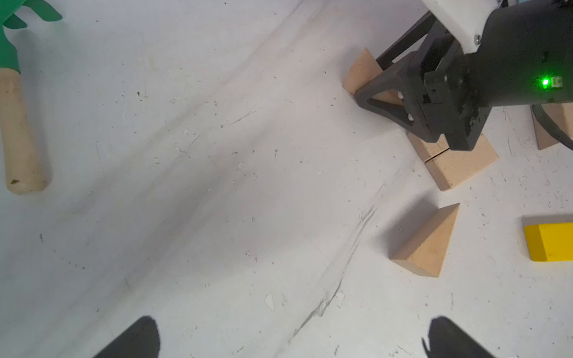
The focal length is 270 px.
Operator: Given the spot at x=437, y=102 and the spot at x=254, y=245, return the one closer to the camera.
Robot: spot at x=437, y=102
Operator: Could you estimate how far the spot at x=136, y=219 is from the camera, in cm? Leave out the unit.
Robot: 22.2
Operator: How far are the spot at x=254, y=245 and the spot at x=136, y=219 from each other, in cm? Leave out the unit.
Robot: 9.5
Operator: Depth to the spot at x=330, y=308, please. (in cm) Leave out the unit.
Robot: 21.5
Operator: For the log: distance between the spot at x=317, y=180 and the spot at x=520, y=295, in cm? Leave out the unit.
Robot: 19.7
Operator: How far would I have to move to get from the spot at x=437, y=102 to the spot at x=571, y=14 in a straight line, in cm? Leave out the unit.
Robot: 7.3
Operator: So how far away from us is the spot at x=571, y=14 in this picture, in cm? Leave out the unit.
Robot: 13.9
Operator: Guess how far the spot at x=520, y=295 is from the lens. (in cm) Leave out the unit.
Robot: 22.8
